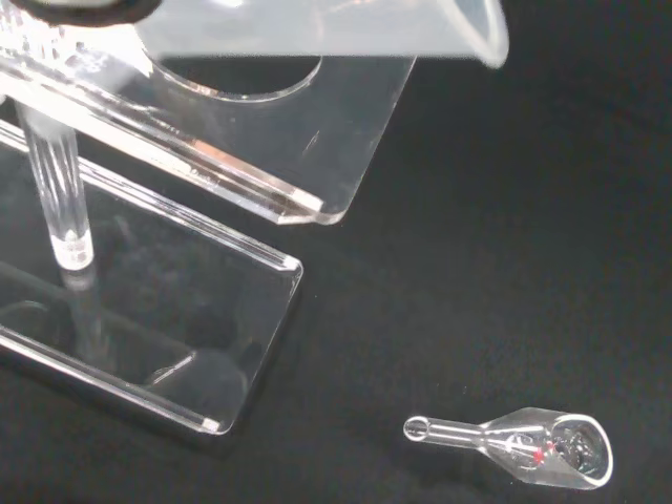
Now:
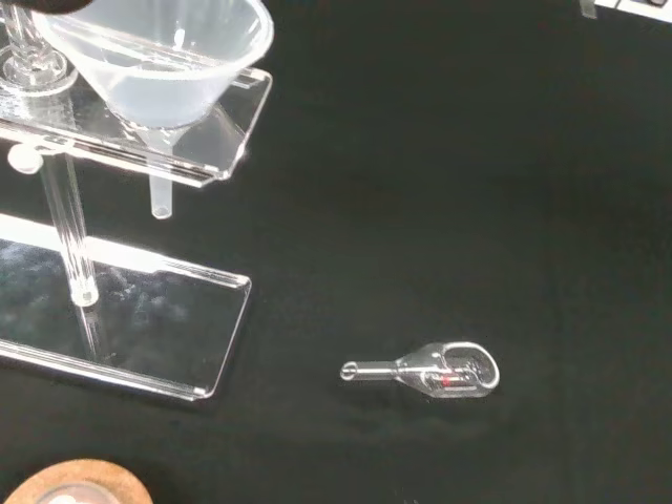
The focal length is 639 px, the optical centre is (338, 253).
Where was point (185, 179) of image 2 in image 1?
[251, 205]
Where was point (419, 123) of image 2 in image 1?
[551, 69]
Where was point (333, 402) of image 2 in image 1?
[386, 464]
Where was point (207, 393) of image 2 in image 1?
[221, 430]
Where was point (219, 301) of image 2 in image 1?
[256, 290]
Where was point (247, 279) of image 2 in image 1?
[297, 263]
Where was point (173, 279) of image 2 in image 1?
[199, 247]
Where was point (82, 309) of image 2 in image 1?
[69, 273]
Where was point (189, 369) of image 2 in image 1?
[201, 388]
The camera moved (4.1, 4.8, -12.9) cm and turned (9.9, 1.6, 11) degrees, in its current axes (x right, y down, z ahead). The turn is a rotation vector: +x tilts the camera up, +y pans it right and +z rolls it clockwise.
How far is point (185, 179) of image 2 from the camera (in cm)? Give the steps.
Same point in image 1: (251, 205)
Lens distortion: small
With the camera's turn undone = (251, 205) rotated by (-9.9, -1.6, -11) degrees = (235, 334)
Parallax in y = 334 - 179 = 155 px
Pixels from centre = 334 - 253 = 81 px
Depth = (focal length × move down - pixels from centre × move ahead) / parallax = (639 × 4.8 - 81 × (-12.9)) / 155 = (3067.2 - (-1044.9)) / 155 = 4112.1 / 155 = 26.5 cm
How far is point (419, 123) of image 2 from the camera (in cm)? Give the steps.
Same point in image 1: (551, 69)
Lens distortion: small
With the camera's turn undone = (551, 69) rotated by (-9.9, -1.6, -11) degrees = (497, 151)
Parallax in x = 497 - 419 = 78 px
Pixels from centre = 497 - 338 = 159 px
Depth = (focal length × move right - pixels from centre × move ahead) / parallax = (639 × 4.1 - 159 × (-12.9)) / 78 = (2619.9 - (-2051.1)) / 78 = 4671 / 78 = 59.9 cm
